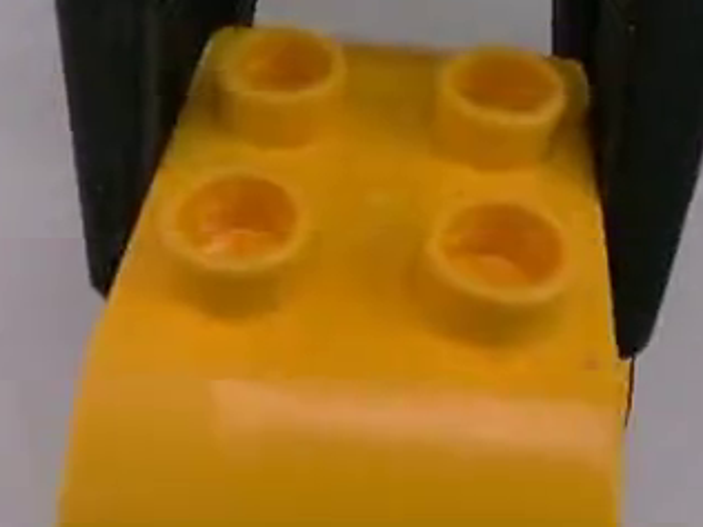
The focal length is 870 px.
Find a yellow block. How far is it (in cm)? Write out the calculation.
Position in the image: (339, 510)
Opposite edges: (87, 363), (619, 424)
Size in the image = sqrt((619 - 87)^2 + (424 - 363)^2) = 535 px
True size ≈ 3.1 cm
Distance = focal length * true size / size in the image = 870 * 3.1 / 535 = 5.0 cm
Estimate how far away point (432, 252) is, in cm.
5.3
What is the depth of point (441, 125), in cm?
6.3
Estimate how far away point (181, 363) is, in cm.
5.0
